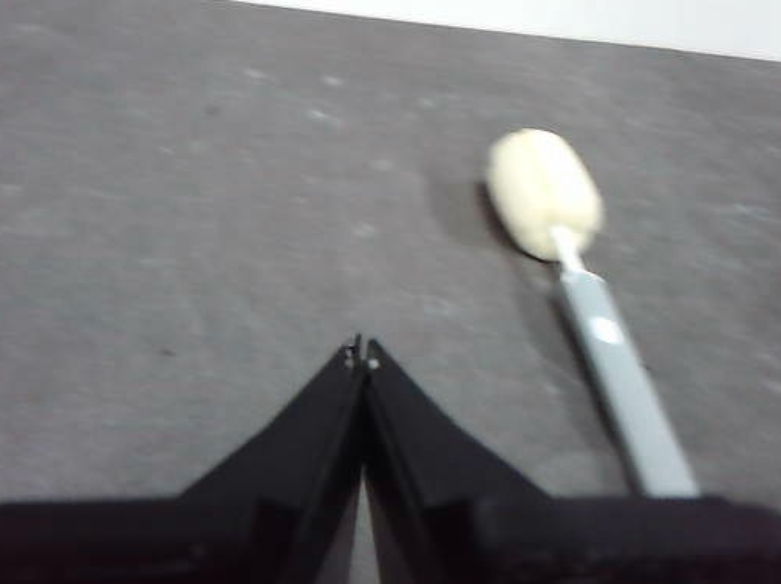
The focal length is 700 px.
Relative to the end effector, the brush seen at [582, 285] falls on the right.
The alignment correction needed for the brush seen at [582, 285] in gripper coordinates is 11 centimeters to the right and 8 centimeters down.
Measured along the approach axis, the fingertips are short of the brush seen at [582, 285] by 19 centimeters.
